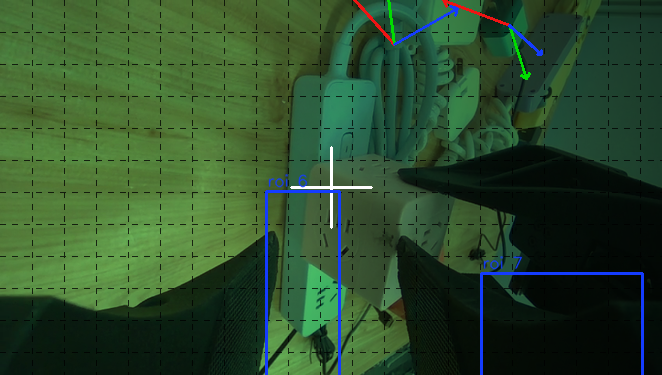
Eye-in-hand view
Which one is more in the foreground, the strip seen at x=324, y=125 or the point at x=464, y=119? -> The strip seen at x=324, y=125.
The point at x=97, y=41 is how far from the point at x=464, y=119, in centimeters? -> 30.9 cm.
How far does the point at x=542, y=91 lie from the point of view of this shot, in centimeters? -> 40.9 cm.
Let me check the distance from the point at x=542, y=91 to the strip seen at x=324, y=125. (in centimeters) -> 36.1 cm.
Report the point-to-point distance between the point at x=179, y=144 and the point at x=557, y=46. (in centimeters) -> 47.5 cm.
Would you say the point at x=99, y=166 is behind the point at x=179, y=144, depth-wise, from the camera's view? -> No.
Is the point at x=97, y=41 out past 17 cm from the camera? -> No.
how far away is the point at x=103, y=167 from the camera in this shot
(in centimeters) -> 13.0 cm.
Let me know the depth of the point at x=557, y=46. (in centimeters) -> 42.4 cm.
